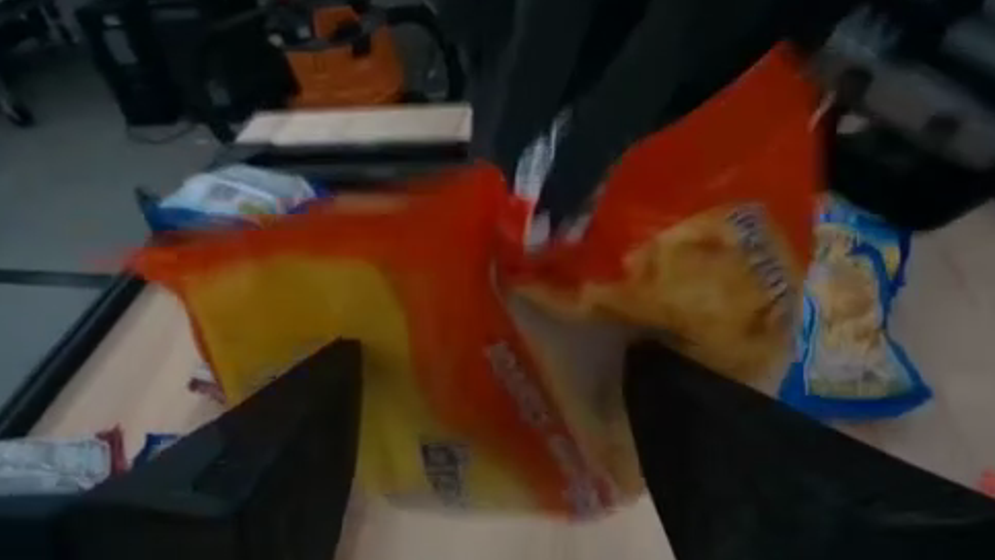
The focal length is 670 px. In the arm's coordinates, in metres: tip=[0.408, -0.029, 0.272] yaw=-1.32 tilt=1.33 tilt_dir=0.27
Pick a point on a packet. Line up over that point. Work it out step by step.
Packet: at (855, 379)
Going straight down, the gripper lands at: (506, 377)
Gap right in the picture ≈ 0.212 m
Gap up in the picture ≈ 0.212 m
Picture right, in the arm's axes = (cos(yaw), sin(yaw)) = (cos(-1.32), sin(-1.32)) = (0.248, -0.969)
Picture up, in the arm's axes = (-sin(yaw), cos(yaw)) = (0.969, 0.248)
Move = gap right * picture right + gap up * picture up = 0.212 * (0.248, -0.969) + 0.212 * (0.969, 0.248) = (0.258, -0.153) m
New position = tip + move = (0.408, -0.029) + (0.258, -0.153) = (0.666, -0.182) m
Distance to move = sqrt(0.258^2 + (-0.153)^2) = 0.300 m
Lined up before moving (within 0.02 m)? 0.300 >= 0.02, so no
